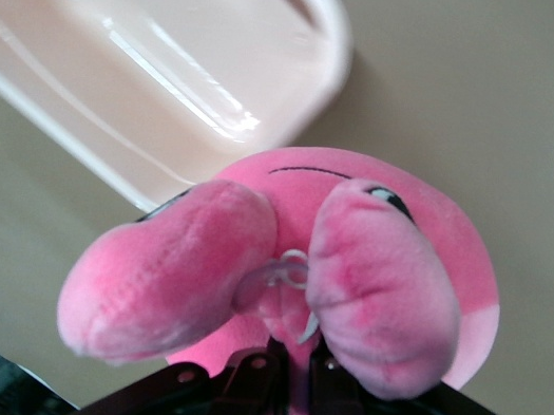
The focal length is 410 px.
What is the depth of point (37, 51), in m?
0.387
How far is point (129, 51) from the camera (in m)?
0.441
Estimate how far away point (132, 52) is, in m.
0.441
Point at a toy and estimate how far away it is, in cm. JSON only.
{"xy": [312, 257], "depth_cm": 10.8}
